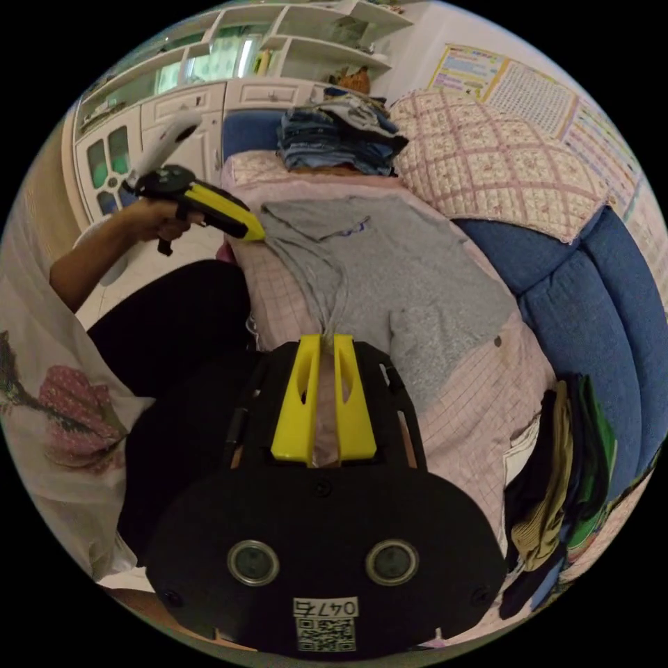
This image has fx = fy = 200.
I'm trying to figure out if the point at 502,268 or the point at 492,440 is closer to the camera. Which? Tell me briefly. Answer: Should be the point at 492,440.
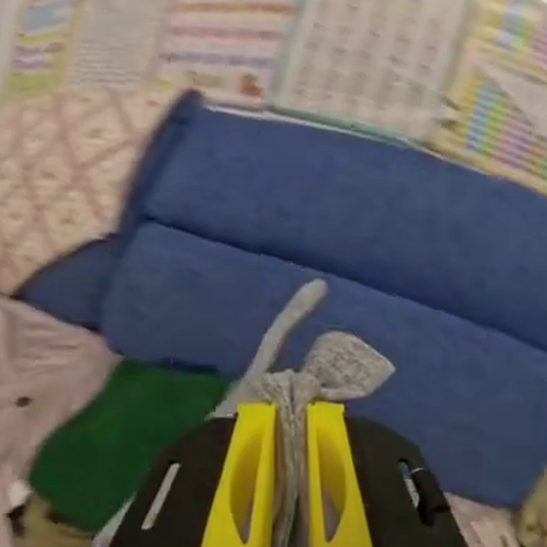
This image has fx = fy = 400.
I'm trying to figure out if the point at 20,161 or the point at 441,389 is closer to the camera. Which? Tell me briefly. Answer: Should be the point at 441,389.
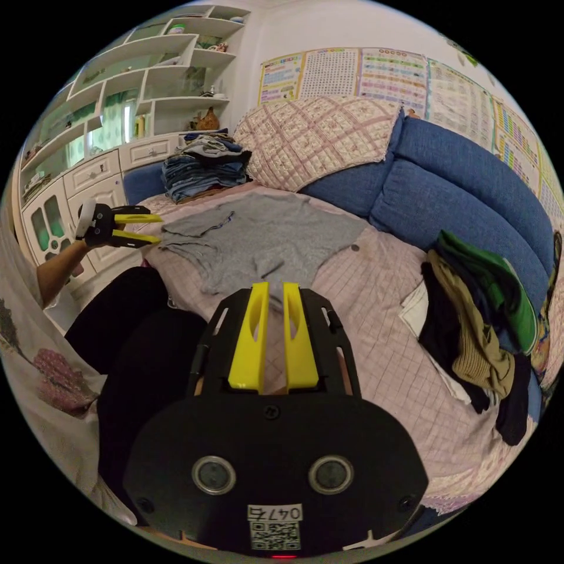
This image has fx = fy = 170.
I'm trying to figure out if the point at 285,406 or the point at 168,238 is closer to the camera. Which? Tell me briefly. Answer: Should be the point at 285,406.
